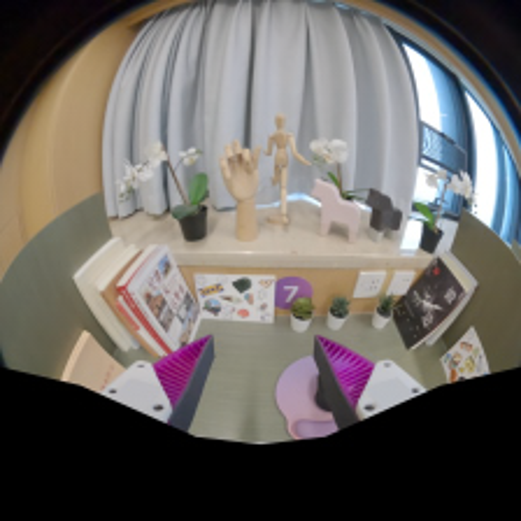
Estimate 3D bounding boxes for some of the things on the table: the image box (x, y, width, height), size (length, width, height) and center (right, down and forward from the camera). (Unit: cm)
small potted succulent: [291, 298, 23, 35]; [5.6, 4.4, 9.4]; [10.9, 15.1, 52.2] cm
small potted succulent: [326, 298, 23, 32]; [5.4, 3.6, 9.4]; [21.0, 15.2, 51.9] cm

